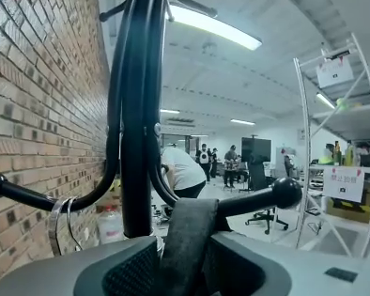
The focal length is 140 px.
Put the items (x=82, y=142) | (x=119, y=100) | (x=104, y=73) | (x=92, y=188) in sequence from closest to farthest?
(x=119, y=100)
(x=82, y=142)
(x=92, y=188)
(x=104, y=73)

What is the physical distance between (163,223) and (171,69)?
2.864 metres

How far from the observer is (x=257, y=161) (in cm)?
226.3

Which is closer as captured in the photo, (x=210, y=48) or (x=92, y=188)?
(x=92, y=188)

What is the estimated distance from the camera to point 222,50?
7.235 ft

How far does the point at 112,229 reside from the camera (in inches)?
50.82

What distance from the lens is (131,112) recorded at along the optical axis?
0.127m

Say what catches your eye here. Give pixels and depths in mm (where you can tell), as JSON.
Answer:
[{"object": "metal ring", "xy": [55, 221]}, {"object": "knobbed peg", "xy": [284, 193], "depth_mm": 77}]

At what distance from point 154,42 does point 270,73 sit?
138.20 inches

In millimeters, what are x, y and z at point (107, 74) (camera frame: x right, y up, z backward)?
(-1104, 1094, -1827)

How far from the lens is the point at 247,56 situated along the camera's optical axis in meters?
2.305

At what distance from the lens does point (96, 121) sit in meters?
1.461

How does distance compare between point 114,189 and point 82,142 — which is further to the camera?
point 114,189

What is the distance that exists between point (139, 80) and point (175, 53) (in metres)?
2.692

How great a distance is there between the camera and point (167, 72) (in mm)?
2839

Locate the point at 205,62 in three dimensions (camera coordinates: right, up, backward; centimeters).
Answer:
(38.9, 165.4, -256.9)

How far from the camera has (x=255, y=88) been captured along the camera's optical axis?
11.092 feet

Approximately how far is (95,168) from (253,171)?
2284 mm
